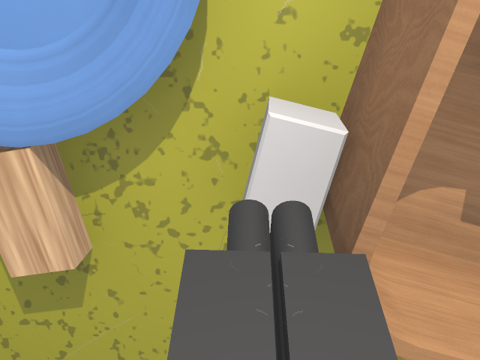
Question: Should the hand be moved left or right to match up with the block at 295,156?
Answer: Right.

Question: Is the robot's tool lined up with the point at 159,16, allowing 48 mm of error? True or false?
Answer: False.

Question: teleop check: sideways distance from claw to the block at 38,213? Use mm.
Answer: Left 107 mm.

